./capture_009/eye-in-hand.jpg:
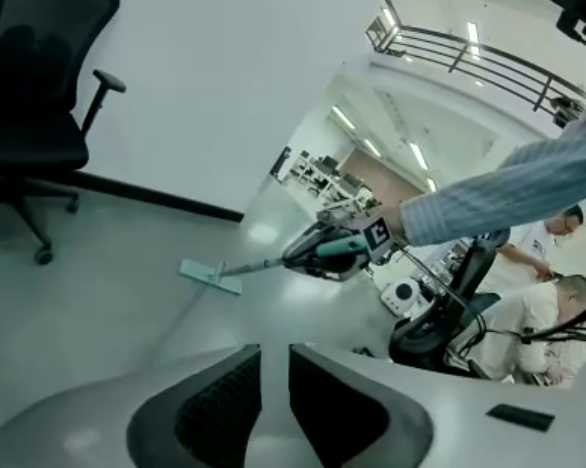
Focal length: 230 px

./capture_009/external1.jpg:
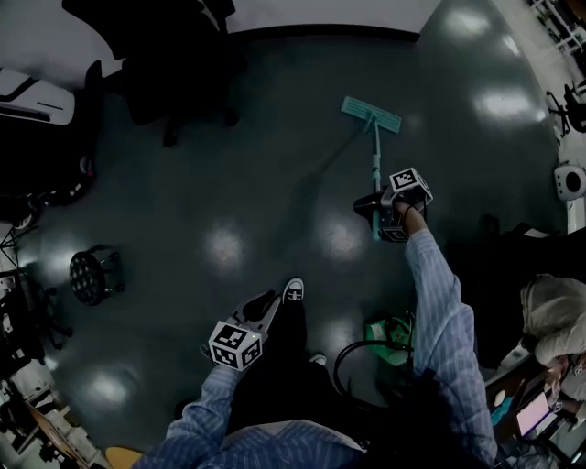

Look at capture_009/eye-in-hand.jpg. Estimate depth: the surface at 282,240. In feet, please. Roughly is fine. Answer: 8
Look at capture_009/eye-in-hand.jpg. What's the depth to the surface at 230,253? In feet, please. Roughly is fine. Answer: 5
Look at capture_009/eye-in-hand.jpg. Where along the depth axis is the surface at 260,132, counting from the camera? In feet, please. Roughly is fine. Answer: 5
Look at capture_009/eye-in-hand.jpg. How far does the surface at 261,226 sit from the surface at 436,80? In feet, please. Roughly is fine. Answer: 10
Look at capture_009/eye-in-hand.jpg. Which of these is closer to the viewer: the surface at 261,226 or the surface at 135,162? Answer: surface at 135,162
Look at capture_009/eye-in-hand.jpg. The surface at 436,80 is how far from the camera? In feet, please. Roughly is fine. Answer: 8
